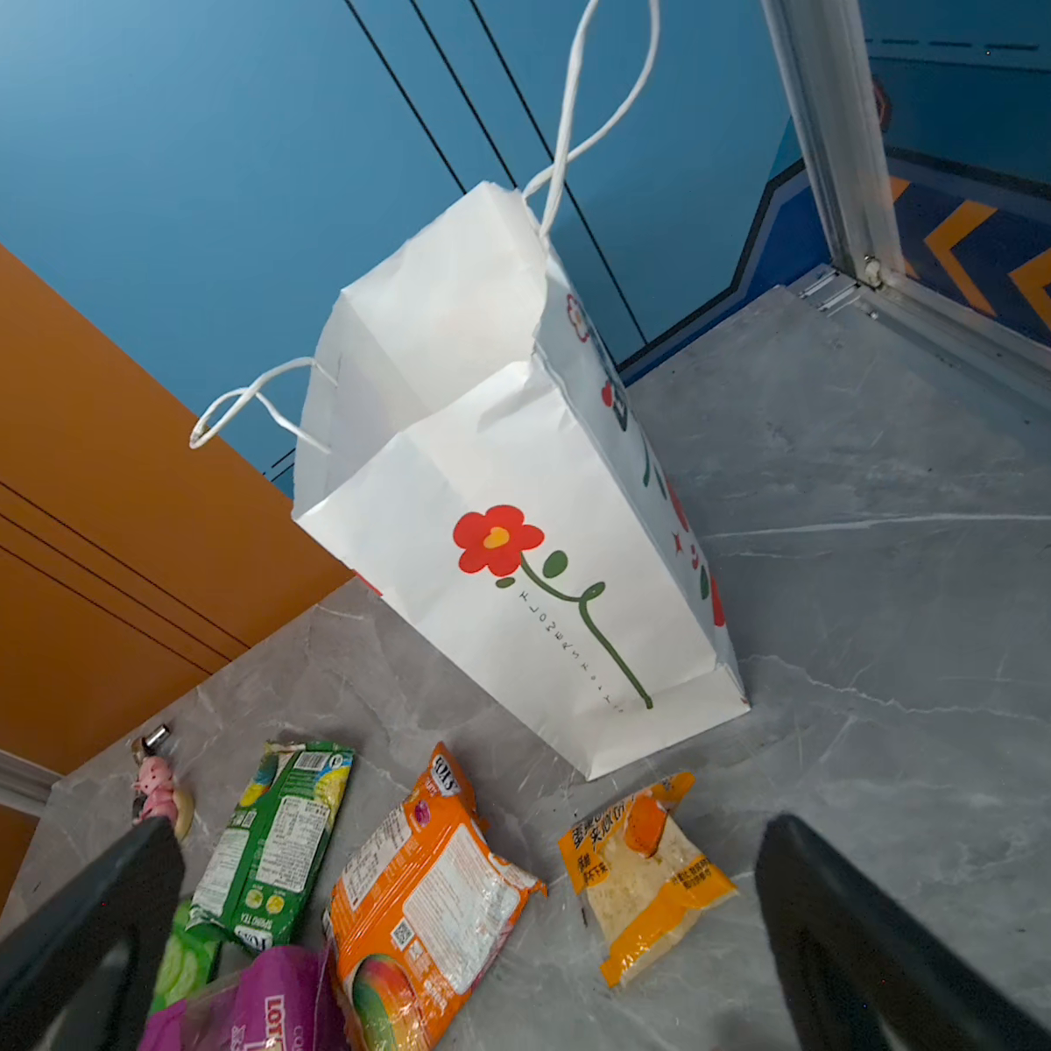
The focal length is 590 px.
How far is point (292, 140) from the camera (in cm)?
46.1
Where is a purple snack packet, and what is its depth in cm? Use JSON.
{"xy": [285, 998], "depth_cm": 35.4}
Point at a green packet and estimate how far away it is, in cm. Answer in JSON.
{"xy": [267, 859], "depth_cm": 47.6}
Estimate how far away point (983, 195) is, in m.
0.402
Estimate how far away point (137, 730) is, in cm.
80.5
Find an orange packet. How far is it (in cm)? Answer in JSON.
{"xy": [430, 899], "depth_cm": 36.4}
